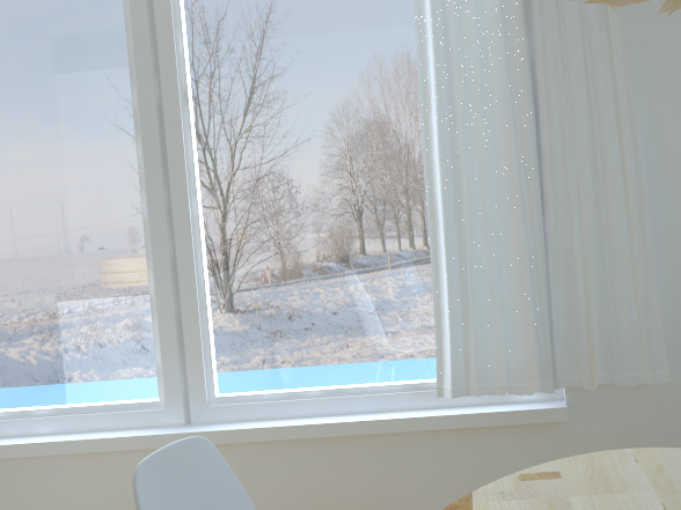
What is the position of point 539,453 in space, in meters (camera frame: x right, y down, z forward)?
(0.70, 0.70, 3.61)

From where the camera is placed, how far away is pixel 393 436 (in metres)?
3.67

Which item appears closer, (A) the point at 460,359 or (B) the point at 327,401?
(A) the point at 460,359

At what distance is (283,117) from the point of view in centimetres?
370

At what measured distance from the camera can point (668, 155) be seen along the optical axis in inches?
136

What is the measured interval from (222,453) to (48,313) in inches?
32.9

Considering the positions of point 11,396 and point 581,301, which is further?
point 11,396

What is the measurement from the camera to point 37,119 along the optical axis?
3.81m

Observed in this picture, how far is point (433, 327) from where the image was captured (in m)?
3.71

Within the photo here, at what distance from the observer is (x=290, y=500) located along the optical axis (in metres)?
3.73

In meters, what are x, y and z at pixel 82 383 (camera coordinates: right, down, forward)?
(-0.95, 0.47, 3.88)

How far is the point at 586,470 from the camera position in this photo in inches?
88.1

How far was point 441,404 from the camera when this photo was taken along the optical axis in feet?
12.1

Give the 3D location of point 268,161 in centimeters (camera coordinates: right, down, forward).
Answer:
(-26, -34, 373)

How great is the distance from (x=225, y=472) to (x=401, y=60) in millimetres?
1888

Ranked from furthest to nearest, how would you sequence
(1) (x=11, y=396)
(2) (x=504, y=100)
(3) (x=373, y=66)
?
(1) (x=11, y=396) → (3) (x=373, y=66) → (2) (x=504, y=100)

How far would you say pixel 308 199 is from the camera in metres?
3.72

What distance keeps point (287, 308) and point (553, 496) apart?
5.94 ft

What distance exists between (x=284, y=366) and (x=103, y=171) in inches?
38.3

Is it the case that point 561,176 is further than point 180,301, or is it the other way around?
point 180,301

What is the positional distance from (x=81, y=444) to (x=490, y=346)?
150 cm

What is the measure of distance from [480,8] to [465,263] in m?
0.87

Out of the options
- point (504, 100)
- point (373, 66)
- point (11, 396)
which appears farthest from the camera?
point (11, 396)
